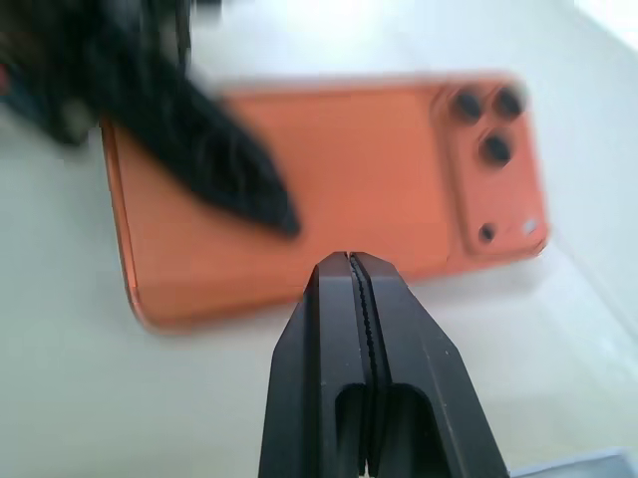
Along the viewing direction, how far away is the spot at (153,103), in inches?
4.3 in
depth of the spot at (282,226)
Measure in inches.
4.9 in
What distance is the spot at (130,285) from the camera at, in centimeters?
11.6 cm
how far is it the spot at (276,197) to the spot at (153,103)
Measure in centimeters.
4.4 cm
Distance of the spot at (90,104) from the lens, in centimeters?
11.1 cm
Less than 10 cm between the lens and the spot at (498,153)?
nope
